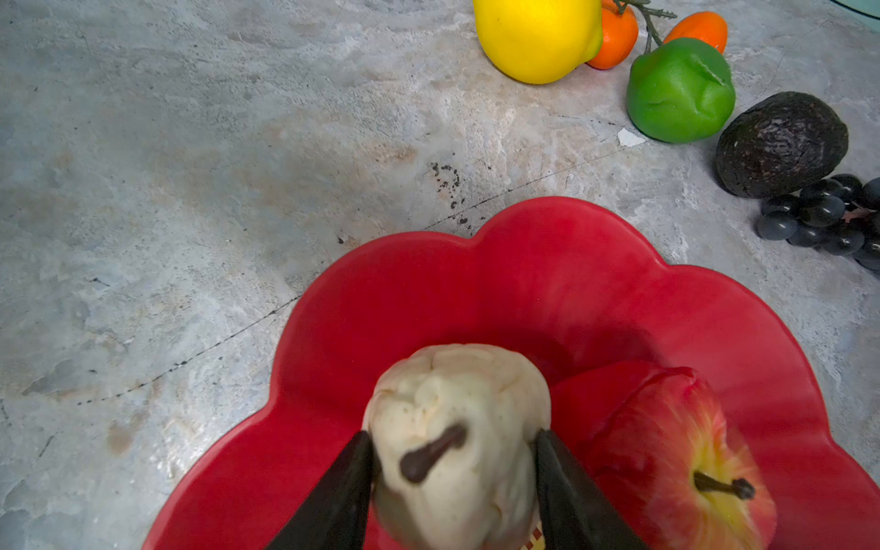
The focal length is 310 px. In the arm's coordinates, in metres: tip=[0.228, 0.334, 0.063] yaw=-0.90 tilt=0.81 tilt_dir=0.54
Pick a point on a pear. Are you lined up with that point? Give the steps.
Pear: pixel (457, 395)
Going straight down, the gripper lands at: (449, 447)
Offset right in the picture: about -0.001 m
Offset up in the picture: about 0.015 m
Picture right, in the arm's axes = (cos(yaw), sin(yaw)) = (cos(-0.90), sin(-0.90)) = (0.622, -0.783)
Picture up, in the arm's axes = (-sin(yaw), cos(yaw)) = (0.783, 0.622)
Move = offset right * picture right + offset up * picture up = -0.001 * (0.622, -0.783) + 0.015 * (0.783, 0.622) = (0.011, 0.010) m
Goal = tip + move = (0.228, 0.334) + (0.011, 0.010) = (0.239, 0.344) m
Length of the move = sqrt(0.011^2 + 0.010^2) = 0.015 m
Lined up (within 0.02 m)? 0.015 < 0.02, so yes
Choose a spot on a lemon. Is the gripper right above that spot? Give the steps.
Lemon: pixel (532, 37)
Going straight down, the gripper lands at: (449, 447)
Offset right in the picture: about 0.054 m
Offset up in the picture: about 0.200 m
Picture right, in the arm's axes = (cos(yaw), sin(yaw)) = (cos(-0.90), sin(-0.90)) = (0.622, -0.783)
Picture up, in the arm's axes = (-sin(yaw), cos(yaw)) = (0.783, 0.622)
Move = offset right * picture right + offset up * picture up = 0.054 * (0.622, -0.783) + 0.200 * (0.783, 0.622) = (0.190, 0.082) m
Goal = tip + move = (0.228, 0.334) + (0.190, 0.082) = (0.418, 0.416) m
Length of the move = sqrt(0.190^2 + 0.082^2) = 0.207 m
Lined up (within 0.02 m)? 0.207 >= 0.02, so no
